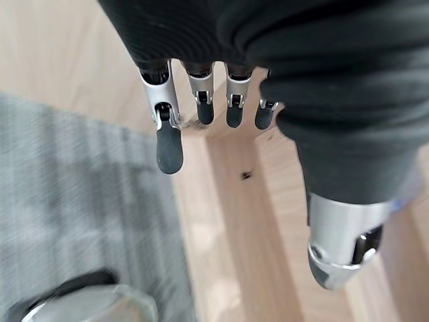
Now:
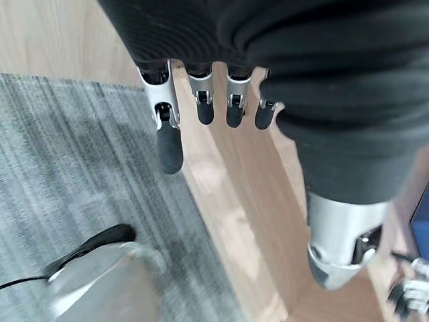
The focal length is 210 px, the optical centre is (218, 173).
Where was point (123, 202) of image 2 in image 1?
[113, 245]
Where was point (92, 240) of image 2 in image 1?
[70, 282]
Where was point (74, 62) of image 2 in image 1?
[110, 109]
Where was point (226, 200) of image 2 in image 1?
[220, 263]
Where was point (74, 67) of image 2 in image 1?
[109, 113]
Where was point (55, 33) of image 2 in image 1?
[103, 86]
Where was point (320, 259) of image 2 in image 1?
on the gripper
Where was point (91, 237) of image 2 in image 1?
[69, 278]
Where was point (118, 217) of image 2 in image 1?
[104, 261]
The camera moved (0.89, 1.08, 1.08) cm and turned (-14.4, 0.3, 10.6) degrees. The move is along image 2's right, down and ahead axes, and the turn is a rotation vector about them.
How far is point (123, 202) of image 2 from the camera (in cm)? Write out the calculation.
In image 1: (113, 245)
Lens distortion: small
Corrected for the turn = (113, 245) rotated by (14.4, -0.3, -10.6) degrees = (128, 207)
Parallax in x = 128 - 123 = 5 px, too small to triangulate
Depth ≈ 52.1 cm
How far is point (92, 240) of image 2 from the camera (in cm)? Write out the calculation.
In image 1: (70, 282)
Lens distortion: small
Corrected for the turn = (70, 282) rotated by (14.4, -0.3, -10.6) degrees = (99, 244)
Parallax in x = 99 - 92 = 7 px, too small to triangulate
Depth ≈ 47.2 cm
